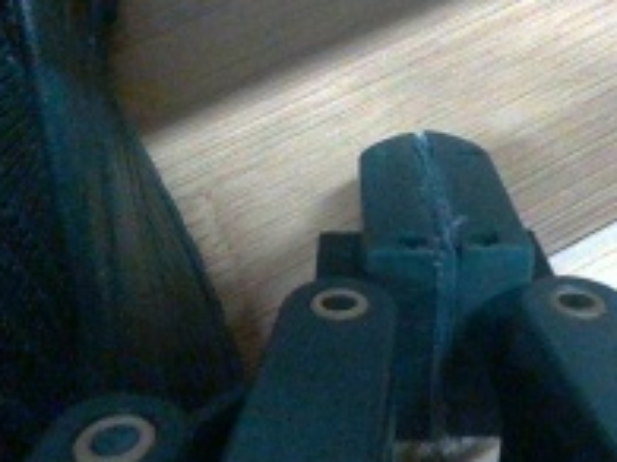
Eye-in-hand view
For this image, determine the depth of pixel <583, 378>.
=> Approx. 6.0 centimeters.
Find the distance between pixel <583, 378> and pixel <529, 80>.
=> Approx. 7.8 centimeters.
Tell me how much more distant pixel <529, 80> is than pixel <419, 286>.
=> Approx. 4.7 centimeters.
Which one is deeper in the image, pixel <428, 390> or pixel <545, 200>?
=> Pixel <545, 200>.
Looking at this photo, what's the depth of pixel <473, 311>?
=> Approx. 7.8 centimeters.
